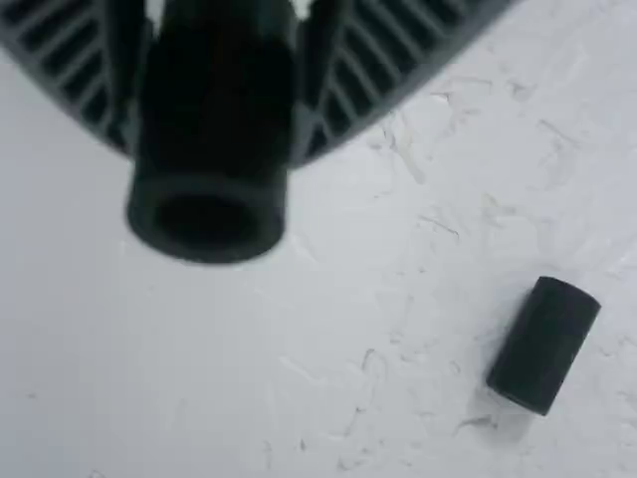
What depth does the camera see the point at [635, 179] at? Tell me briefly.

22.4 centimeters, roughly.

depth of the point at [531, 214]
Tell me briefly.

Somewhere near 23.2 centimeters.

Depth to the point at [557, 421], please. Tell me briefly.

Looks like 23.1 centimeters.

